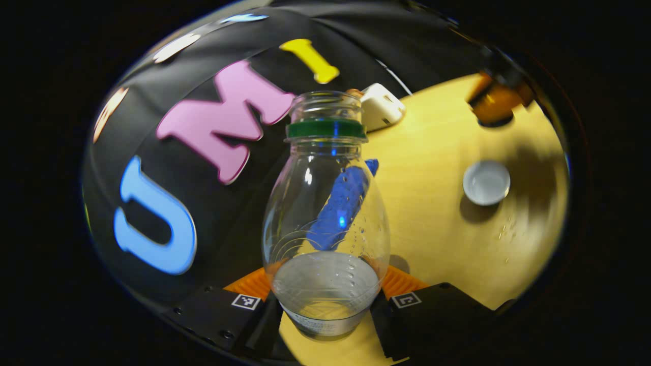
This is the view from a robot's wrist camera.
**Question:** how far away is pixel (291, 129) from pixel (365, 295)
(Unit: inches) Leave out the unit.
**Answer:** 4.1

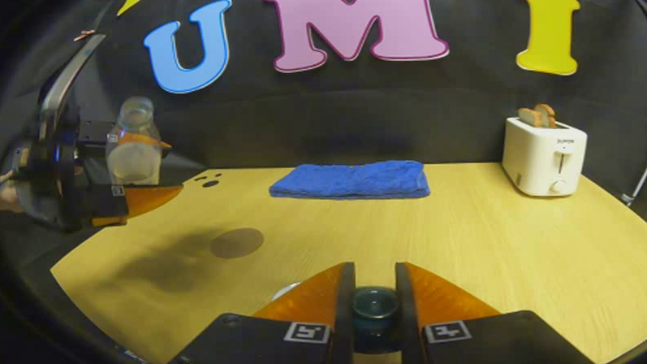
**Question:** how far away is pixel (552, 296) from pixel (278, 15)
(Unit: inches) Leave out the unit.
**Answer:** 32.8

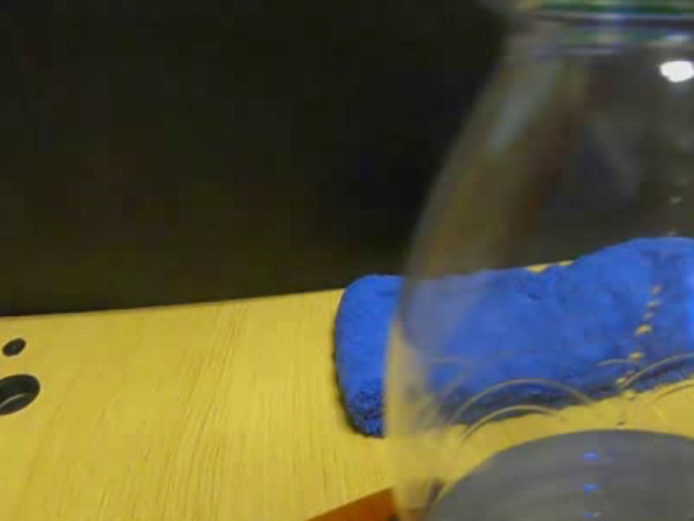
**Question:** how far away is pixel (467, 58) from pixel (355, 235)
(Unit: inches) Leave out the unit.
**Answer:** 6.1

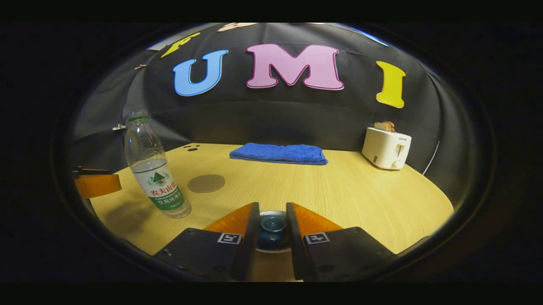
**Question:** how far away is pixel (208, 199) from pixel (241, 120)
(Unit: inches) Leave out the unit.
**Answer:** 19.4

